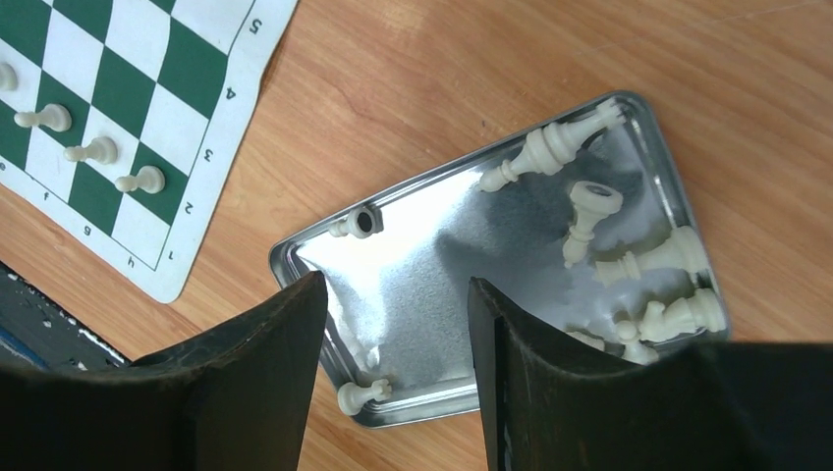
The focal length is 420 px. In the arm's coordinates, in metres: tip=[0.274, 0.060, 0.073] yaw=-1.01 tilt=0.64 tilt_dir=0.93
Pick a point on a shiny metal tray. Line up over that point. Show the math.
Shiny metal tray: at (464, 233)
Going straight down, the gripper lands at: (433, 235)
Gap right in the picture ~ 0.015 m
Gap up in the picture ~ 0.003 m
Picture right, in the arm's axes = (cos(yaw), sin(yaw)) = (cos(-1.01), sin(-1.01)) = (0.532, -0.847)
Picture up, in the arm's axes = (-sin(yaw), cos(yaw)) = (0.847, 0.532)
Move = gap right * picture right + gap up * picture up = 0.015 * (0.532, -0.847) + 0.003 * (0.847, 0.532) = (0.011, -0.011) m
Target = tip + move = (0.274, 0.060) + (0.011, -0.011) = (0.285, 0.049) m
Length of the move = sqrt(0.011**2 + (-0.011)**2) = 0.016 m
Lined up before the move (within 0.02 m)? 0.016 < 0.02, so yes
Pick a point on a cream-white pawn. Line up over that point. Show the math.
Cream-white pawn: at (148, 181)
Going straight down, the gripper lands at: (433, 235)
Gap right in the picture ~ -0.167 m
Gap up in the picture ~ 0.021 m
Picture right, in the arm's axes = (cos(yaw), sin(yaw)) = (cos(-1.01), sin(-1.01)) = (0.532, -0.847)
Picture up, in the arm's axes = (-sin(yaw), cos(yaw)) = (0.847, 0.532)
Move = gap right * picture right + gap up * picture up = -0.167 * (0.532, -0.847) + 0.021 * (0.847, 0.532) = (-0.071, 0.153) m
Target = tip + move = (0.274, 0.060) + (-0.071, 0.153) = (0.203, 0.213) m
Length of the move = sqrt((-0.071)**2 + 0.153**2) = 0.169 m
Lined up before the move (within 0.02 m)? 0.169 >= 0.02, so no
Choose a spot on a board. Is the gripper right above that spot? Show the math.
Board: at (148, 64)
Going straight down, the gripper lands at: (433, 235)
Gap right in the picture ~ -0.156 m
Gap up in the picture ~ 0.084 m
Picture right, in the arm's axes = (cos(yaw), sin(yaw)) = (cos(-1.01), sin(-1.01)) = (0.532, -0.847)
Picture up, in the arm's axes = (-sin(yaw), cos(yaw)) = (0.847, 0.532)
Move = gap right * picture right + gap up * picture up = -0.156 * (0.532, -0.847) + 0.084 * (0.847, 0.532) = (-0.012, 0.177) m
Target = tip + move = (0.274, 0.060) + (-0.012, 0.177) = (0.262, 0.237) m
Length of the move = sqrt((-0.012)**2 + 0.177**2) = 0.177 m
Lined up (within 0.02 m)? 0.177 >= 0.02, so no
